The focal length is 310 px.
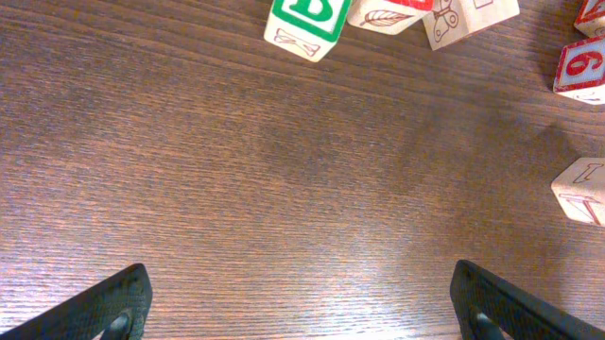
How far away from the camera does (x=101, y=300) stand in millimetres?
73

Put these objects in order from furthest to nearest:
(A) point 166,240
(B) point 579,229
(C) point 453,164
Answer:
(B) point 579,229
(C) point 453,164
(A) point 166,240

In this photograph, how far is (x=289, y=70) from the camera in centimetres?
15.5

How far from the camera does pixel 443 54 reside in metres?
0.17

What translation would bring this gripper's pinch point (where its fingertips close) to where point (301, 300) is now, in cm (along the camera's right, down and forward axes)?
(0.0, 3.7, 7.1)

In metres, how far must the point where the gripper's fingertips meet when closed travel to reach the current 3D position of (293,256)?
0.07

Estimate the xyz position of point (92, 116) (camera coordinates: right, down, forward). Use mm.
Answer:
(-96, -25, 138)

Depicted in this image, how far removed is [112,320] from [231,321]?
0.09 metres

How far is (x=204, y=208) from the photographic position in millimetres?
152

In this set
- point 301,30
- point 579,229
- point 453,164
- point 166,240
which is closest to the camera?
point 301,30

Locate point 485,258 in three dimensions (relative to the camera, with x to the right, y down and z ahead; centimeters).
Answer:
(11.3, 5.5, 18.9)

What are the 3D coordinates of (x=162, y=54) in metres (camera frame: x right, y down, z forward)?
(-0.066, -0.054, 0.142)

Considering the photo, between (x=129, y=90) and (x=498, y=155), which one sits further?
(x=498, y=155)

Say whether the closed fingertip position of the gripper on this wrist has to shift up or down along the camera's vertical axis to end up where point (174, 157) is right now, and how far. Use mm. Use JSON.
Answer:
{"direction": "up", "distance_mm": 40}

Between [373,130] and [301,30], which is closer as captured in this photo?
[301,30]

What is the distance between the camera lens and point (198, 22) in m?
0.14

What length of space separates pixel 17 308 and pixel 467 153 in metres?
0.24

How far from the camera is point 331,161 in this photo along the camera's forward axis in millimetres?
163

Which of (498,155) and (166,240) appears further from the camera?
(498,155)

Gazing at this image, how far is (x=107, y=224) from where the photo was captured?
0.14m

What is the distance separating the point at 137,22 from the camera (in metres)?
0.14

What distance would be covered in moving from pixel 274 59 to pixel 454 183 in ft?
0.41

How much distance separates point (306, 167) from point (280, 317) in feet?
0.27

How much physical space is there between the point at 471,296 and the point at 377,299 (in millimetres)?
99

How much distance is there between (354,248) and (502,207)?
99 mm

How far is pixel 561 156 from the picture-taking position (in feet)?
0.64

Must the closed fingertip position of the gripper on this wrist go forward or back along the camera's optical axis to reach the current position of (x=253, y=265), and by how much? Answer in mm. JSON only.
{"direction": "forward", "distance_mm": 64}
